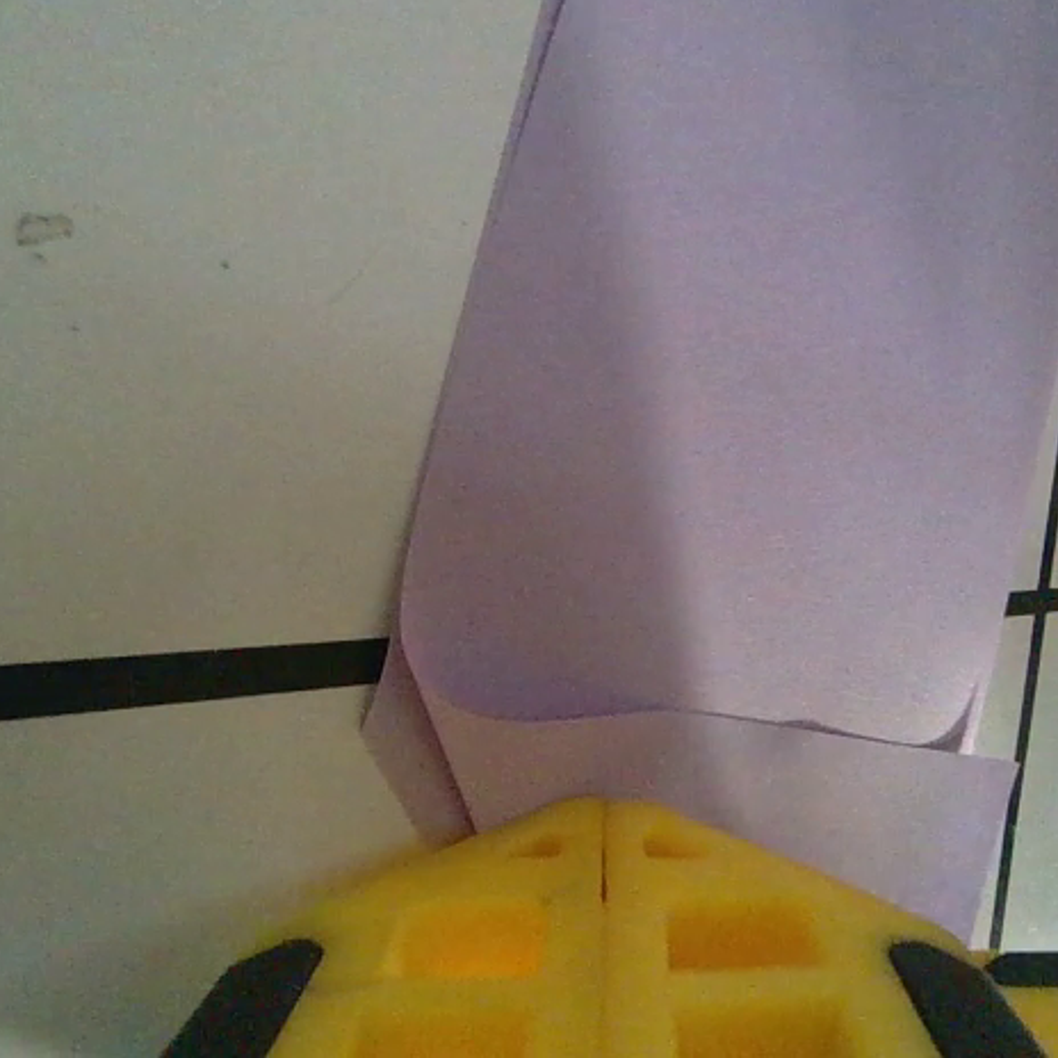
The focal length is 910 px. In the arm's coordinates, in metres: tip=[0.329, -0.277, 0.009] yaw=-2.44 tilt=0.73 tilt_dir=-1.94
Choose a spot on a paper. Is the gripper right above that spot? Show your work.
Paper: pixel (744, 413)
Going straight down, the gripper lands at: (583, 838)
Error right in the picture: about 0.023 m
Error up in the picture: about 0.044 m
Picture right, in the arm's axes = (cos(yaw), sin(yaw)) = (cos(-2.44), sin(-2.44)) = (-0.764, -0.645)
Picture up, in the arm's axes = (-sin(yaw), cos(yaw)) = (0.645, -0.764)
Move = error right * picture right + error up * picture up = 0.023 * (-0.764, -0.645) + 0.044 * (0.645, -0.764) = (0.011, -0.048) m
New position = tip + move = (0.329, -0.277) + (0.011, -0.048) = (0.340, -0.325) m
Distance to move = sqrt(0.011^2 + (-0.048)^2) = 0.049 m
Lined up (within 0.02 m)? 0.049 >= 0.02, so no
